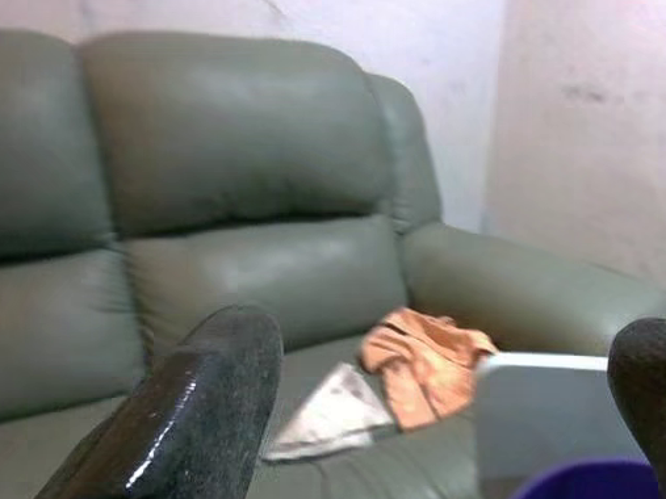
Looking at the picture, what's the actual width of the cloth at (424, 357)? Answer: ~18.3 centimeters
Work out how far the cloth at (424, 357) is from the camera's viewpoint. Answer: ~91.6 centimeters
